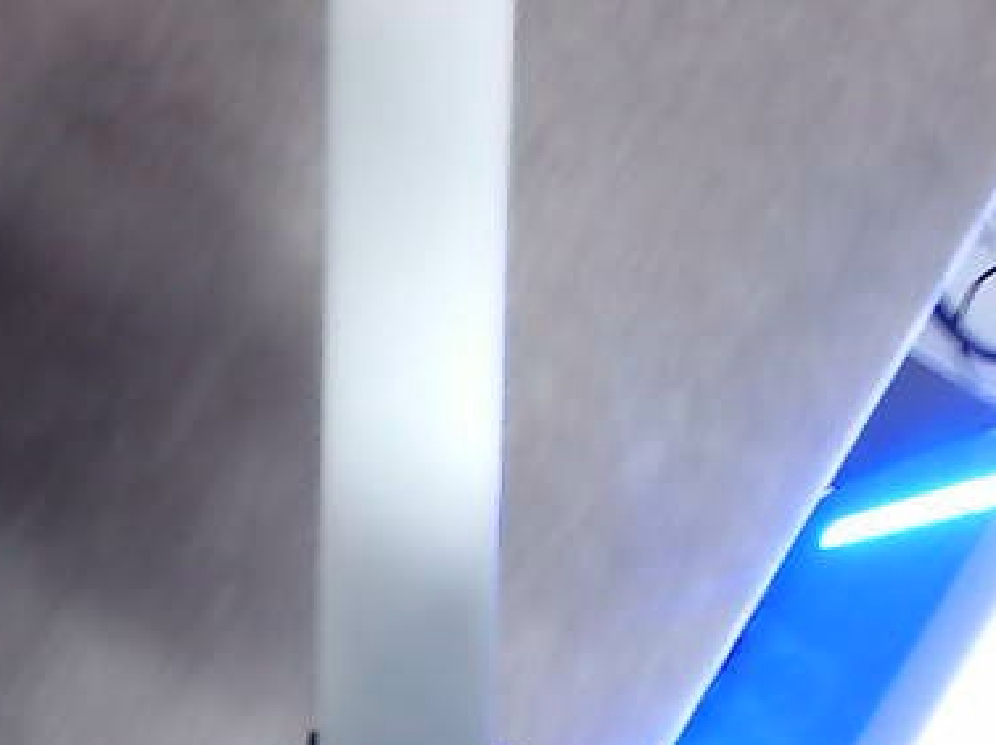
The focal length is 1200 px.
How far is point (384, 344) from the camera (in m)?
0.11
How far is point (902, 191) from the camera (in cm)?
23.7
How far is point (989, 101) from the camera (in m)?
0.24
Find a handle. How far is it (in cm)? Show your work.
Position in the image: (410, 442)
Edges: (323, 463), (500, 469)
Apparent size = √((500 - 323)² + (469 - 463)²) = 177 px
Physical size ≈ 1.6 cm
Distance = focal length × physical size / apparent size = 1200 × 1.6 / 177 = 10.8 cm
